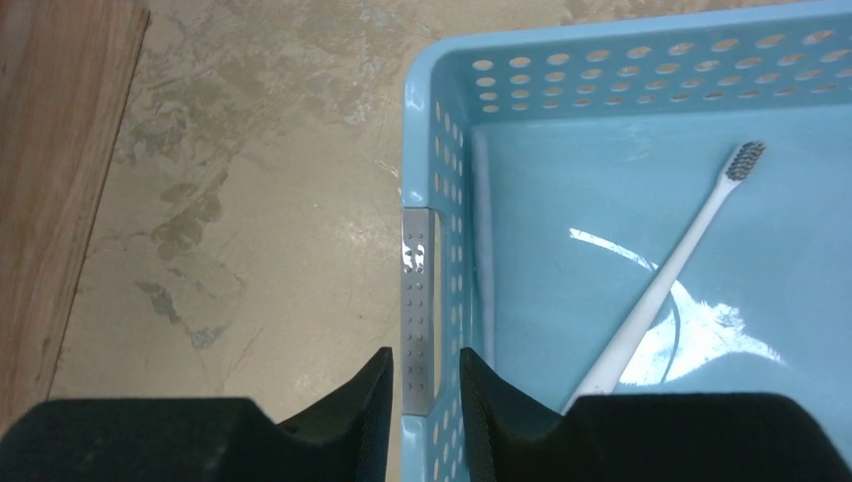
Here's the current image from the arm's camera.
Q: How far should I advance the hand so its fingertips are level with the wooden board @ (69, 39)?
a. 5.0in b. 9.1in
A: b. 9.1in
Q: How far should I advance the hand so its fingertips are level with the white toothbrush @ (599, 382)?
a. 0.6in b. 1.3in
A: b. 1.3in
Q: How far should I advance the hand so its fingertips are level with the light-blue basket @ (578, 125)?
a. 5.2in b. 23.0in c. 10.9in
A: a. 5.2in
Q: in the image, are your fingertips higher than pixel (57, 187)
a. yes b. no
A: b. no
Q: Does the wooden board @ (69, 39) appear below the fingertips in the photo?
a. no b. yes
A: a. no
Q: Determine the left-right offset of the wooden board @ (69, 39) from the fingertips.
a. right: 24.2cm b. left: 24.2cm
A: b. left: 24.2cm
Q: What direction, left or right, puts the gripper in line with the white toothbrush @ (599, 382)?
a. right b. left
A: a. right
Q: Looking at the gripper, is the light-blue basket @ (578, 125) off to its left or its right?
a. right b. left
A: a. right
